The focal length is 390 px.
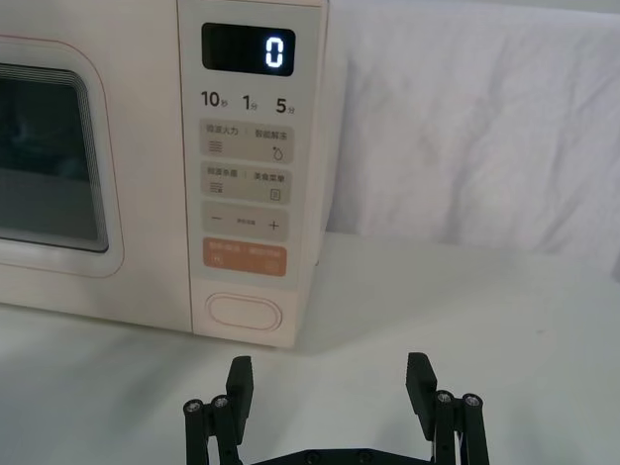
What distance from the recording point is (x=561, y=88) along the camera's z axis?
1.642 ft

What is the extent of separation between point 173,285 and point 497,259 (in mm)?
399

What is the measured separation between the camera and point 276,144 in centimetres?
23.2

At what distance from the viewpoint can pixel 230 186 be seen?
0.807ft

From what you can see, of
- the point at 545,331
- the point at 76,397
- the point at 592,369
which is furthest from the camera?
the point at 545,331

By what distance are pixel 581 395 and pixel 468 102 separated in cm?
37.5

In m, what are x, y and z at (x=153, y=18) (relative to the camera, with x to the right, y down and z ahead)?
(-0.086, -0.117, 0.213)

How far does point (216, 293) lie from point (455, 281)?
27.6cm

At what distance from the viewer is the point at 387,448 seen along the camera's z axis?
241 millimetres

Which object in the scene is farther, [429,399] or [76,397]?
[76,397]

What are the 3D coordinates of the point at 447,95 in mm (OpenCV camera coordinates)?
(183, -183, 520)

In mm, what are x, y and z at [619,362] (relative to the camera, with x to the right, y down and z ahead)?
(268, 113, 332)

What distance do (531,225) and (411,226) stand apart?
0.17 m

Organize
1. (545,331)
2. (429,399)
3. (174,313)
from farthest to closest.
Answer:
(545,331), (174,313), (429,399)

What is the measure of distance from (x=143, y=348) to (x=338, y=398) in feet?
0.50

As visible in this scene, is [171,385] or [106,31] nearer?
[106,31]

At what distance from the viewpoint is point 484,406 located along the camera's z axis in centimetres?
27.7

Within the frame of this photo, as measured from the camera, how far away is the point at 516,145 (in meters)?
0.53

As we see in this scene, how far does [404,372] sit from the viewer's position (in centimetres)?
30.3

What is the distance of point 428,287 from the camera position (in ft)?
1.37

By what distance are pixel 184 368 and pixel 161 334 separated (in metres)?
0.04

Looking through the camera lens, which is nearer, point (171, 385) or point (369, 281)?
point (171, 385)

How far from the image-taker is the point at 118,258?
0.930ft
